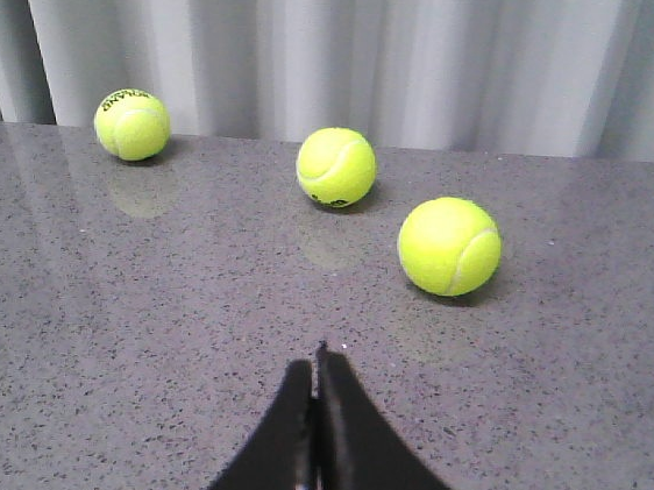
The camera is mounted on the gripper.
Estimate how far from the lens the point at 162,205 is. 48.9 centimeters
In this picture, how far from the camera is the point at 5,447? 28.5 centimeters
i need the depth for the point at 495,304 39.3 centimeters
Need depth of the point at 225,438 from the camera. 29.5 centimeters
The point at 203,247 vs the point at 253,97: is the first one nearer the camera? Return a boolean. true
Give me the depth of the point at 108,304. 37.8 centimeters
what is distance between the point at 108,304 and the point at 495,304 25.9 centimeters
